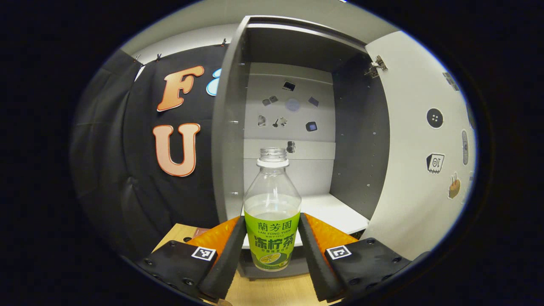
the open cabinet @ x=293, y=140 vs the bottle @ x=272, y=221 nearer camera - The bottle.
the spot at x=247, y=158 camera distance - 49.2 cm.
sensor-to-spot at x=259, y=253 distance - 11.7 cm.
the spot at x=169, y=219 distance to camera - 65.4 cm.
the spot at x=311, y=227 observed depth - 10.6 cm.
farther item, the spot at x=276, y=254 vs the spot at x=334, y=233 - The spot at x=276, y=254.
